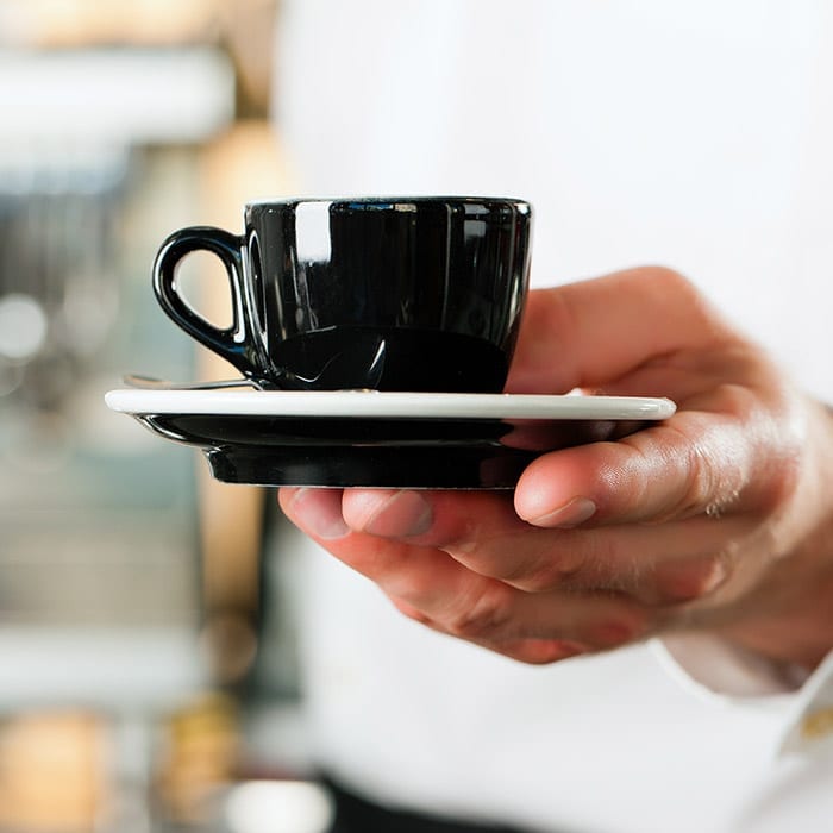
Question: Ignore everything else; how wide is the cup handle? In cm, please.
Answer: 2.1

Question: When you look at this photo, can you tell me which of the two, the white saucer seen at (382, 436) or the cup handle, is positioned farther away from the camera that took it?
Answer: cup handle

Question: Give an estimate of the overall length of the cup rim. In cm, please.
Answer: 6.7

Question: what length is the cup handle
In cm, please.
Answer: 3.9

